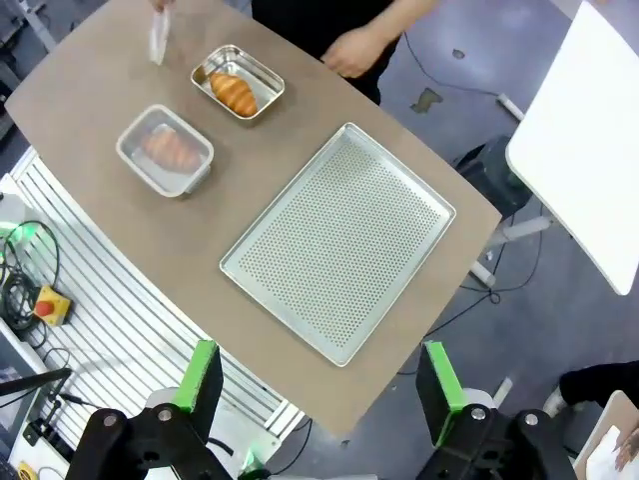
Depth comparison of the surface at (132, 338) and the surface at (550, 244): the farther is the surface at (550, 244).
Depth comparison of the surface at (455, 104) and the surface at (378, 237): the farther is the surface at (455, 104).
Depth comparison of the surface at (240, 270) and the surface at (615, 225): the farther is the surface at (615, 225).
The direct distance between the surface at (132, 338) and the surface at (615, 225) works out to 135 cm.
The camera is separated from the surface at (237, 330) by 66 cm.
As the crow flies, the surface at (378, 237) to the surface at (455, 104) is 150 cm.
